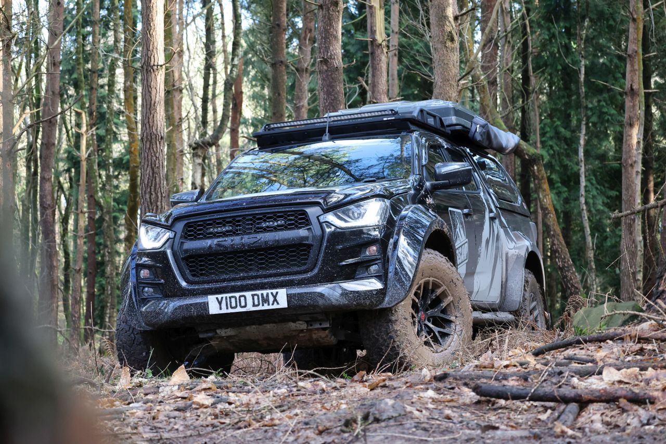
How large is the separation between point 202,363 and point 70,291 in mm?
28418

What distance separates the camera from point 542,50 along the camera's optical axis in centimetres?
2722

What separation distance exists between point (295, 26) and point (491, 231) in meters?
22.7

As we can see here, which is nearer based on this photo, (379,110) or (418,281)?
(418,281)

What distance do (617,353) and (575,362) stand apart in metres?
0.31

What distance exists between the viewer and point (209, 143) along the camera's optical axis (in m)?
19.6

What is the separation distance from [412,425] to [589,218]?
23963 mm

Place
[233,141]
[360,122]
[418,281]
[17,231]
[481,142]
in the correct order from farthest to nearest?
[233,141], [481,142], [360,122], [418,281], [17,231]

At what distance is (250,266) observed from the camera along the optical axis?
17.6 feet

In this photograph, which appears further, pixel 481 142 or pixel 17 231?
pixel 481 142

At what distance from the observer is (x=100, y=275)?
33719mm

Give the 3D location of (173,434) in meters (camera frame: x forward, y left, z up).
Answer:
(3.61, 0.75, -0.99)

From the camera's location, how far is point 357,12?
28.1 metres

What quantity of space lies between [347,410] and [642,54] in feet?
72.2

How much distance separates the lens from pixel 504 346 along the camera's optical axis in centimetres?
609

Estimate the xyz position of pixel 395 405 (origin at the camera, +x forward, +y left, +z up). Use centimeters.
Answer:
(365, -30, -87)

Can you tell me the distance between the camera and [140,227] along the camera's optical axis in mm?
5832

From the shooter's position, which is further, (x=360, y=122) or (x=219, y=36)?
(x=219, y=36)

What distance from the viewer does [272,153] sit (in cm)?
709

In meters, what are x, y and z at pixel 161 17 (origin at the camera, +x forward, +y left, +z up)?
(12.19, 2.71, 3.22)

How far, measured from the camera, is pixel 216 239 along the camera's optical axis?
5426mm

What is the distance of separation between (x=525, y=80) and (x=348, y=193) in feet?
75.1

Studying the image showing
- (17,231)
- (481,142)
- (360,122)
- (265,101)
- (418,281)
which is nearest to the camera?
(17,231)
